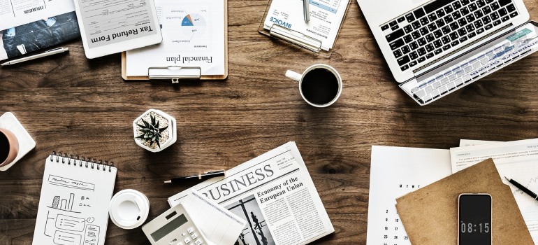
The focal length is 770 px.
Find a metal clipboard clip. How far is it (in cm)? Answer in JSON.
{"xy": [175, 73], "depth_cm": 164.8}
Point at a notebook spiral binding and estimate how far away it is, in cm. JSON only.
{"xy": [81, 161], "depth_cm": 166.6}
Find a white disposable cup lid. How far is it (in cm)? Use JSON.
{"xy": [128, 208], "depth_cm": 163.3}
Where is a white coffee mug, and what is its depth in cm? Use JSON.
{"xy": [319, 85], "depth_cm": 161.4}
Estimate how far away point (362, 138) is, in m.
1.649
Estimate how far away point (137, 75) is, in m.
1.653
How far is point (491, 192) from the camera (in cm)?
164.6
